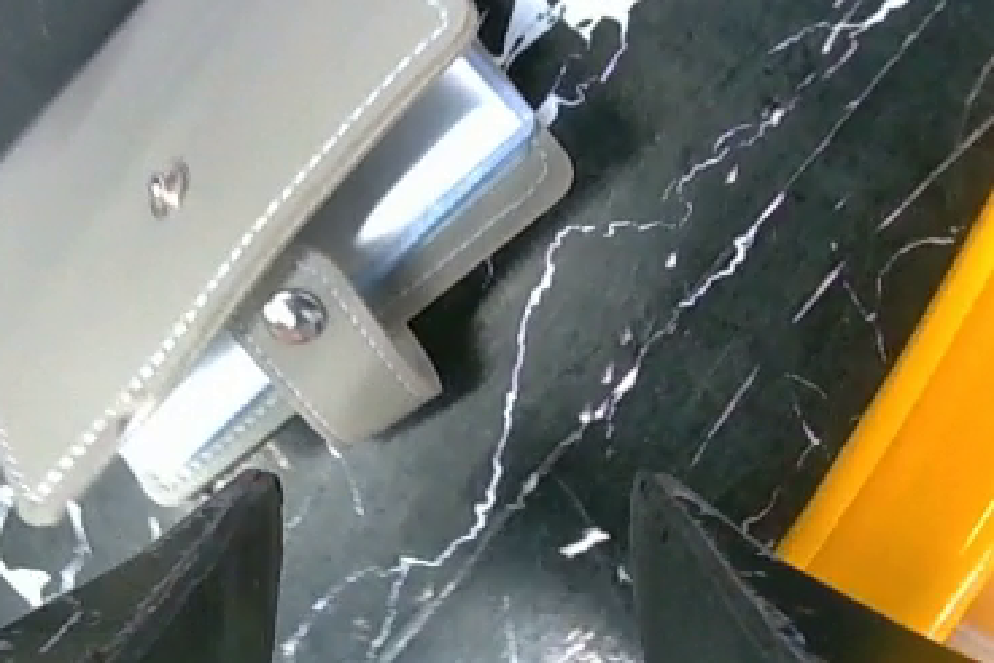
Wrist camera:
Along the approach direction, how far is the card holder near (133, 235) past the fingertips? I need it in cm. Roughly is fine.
About 4 centimeters

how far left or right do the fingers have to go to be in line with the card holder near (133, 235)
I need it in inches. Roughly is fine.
2 inches left

